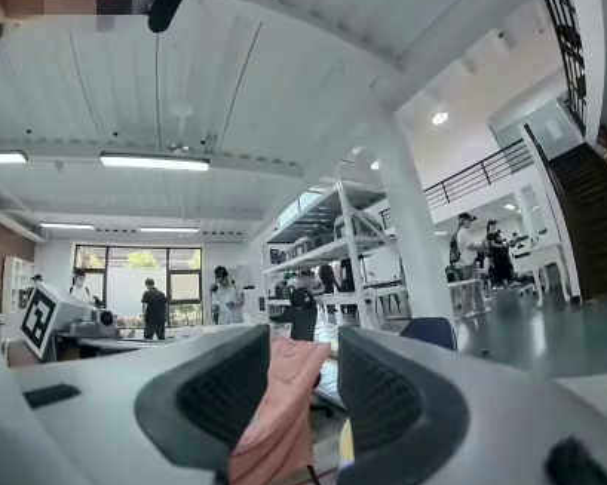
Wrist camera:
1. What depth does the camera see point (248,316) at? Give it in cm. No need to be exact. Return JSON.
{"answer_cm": 273}
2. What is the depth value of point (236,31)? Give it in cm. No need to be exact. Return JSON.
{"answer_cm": 118}
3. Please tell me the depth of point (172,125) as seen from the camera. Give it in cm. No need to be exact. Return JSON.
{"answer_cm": 201}
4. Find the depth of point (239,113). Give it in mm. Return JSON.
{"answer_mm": 2052}
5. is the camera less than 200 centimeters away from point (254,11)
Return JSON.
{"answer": true}
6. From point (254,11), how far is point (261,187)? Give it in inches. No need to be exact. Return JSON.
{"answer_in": 118}
